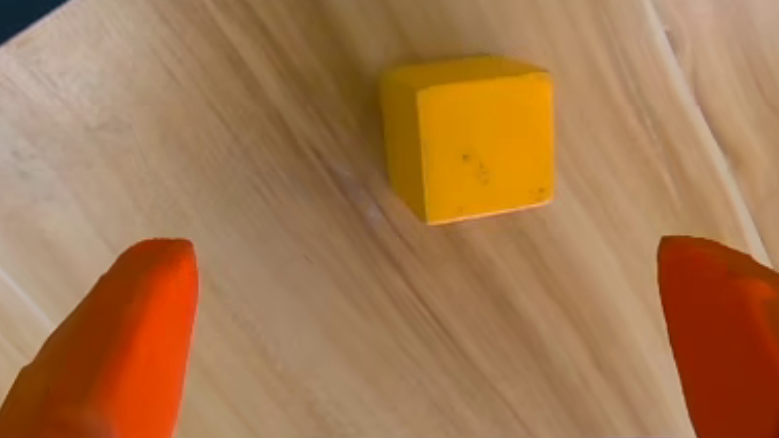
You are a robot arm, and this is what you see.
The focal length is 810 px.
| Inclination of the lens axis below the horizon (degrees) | 66° |
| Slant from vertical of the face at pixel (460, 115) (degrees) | 89° |
